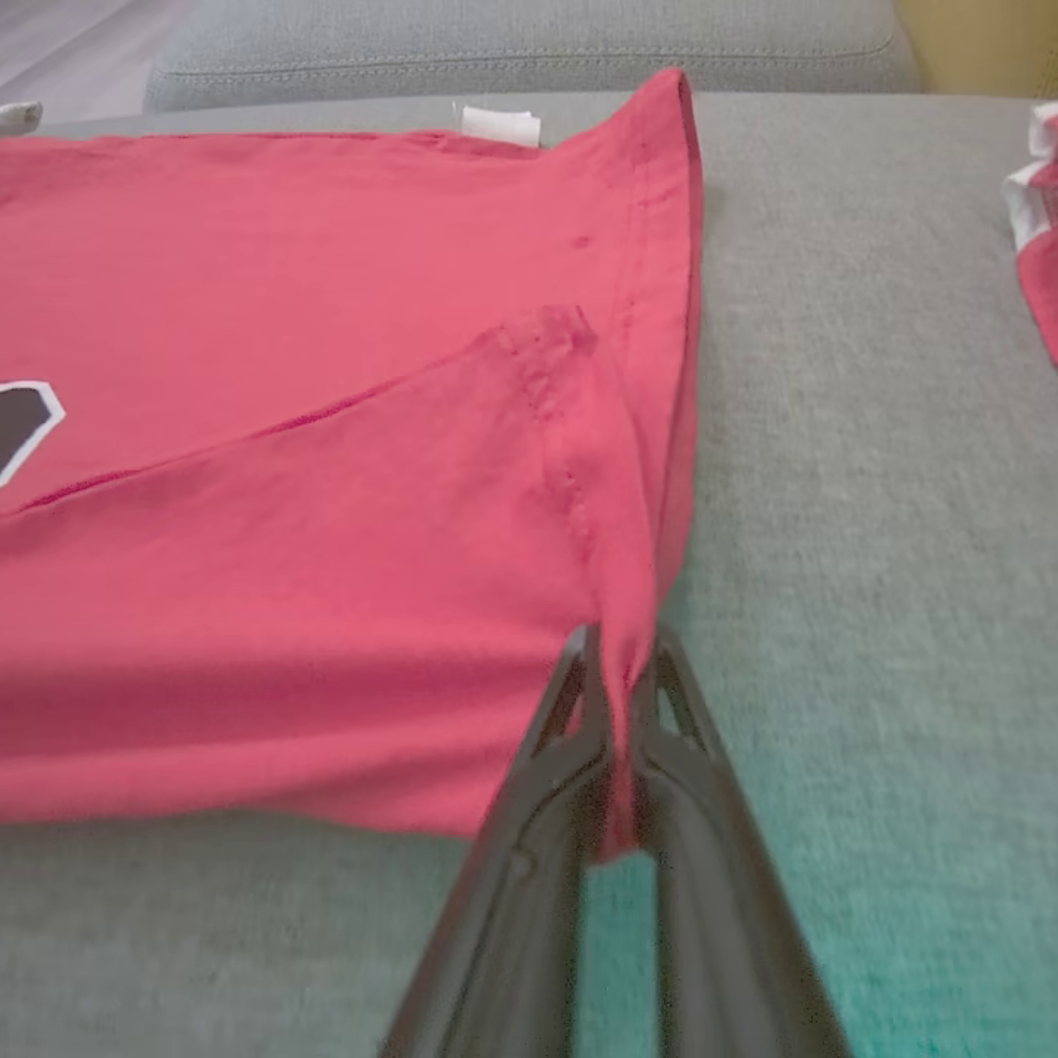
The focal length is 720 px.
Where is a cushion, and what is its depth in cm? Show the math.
Position in the image: (254, 49)
Opposite edges: (158, 56), (904, 35)
Apparent size = sqrt((904 - 158)^2 + (56 - 35)^2) = 746 px
Actual size: about 51.0 cm
Distance from the camera = focal length * actual size / apparent size = 720 * 51.0 / 746 = 49.2 cm
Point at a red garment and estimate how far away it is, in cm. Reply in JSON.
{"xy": [288, 475], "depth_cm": 13.6}
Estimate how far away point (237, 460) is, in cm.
13.8
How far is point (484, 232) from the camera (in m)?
0.200
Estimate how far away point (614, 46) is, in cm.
45.1
